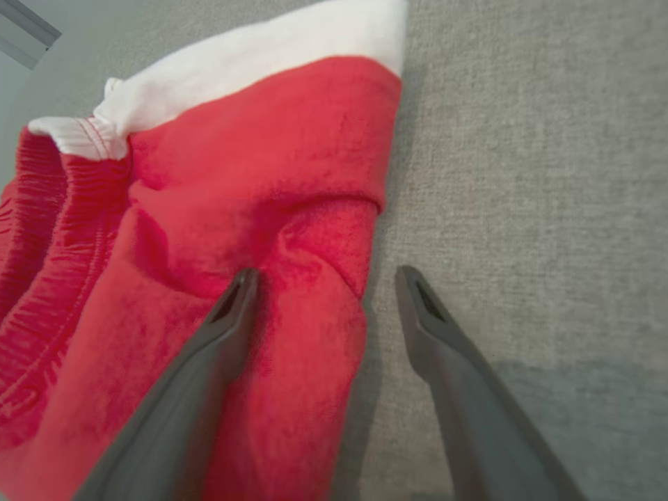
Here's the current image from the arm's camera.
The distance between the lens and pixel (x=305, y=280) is 0.098 m.
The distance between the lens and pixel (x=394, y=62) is 0.101 m.
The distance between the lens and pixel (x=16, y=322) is 0.111 m.
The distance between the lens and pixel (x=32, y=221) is 0.124 m.
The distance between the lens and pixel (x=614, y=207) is 0.086 m.
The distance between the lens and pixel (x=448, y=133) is 0.110 m.
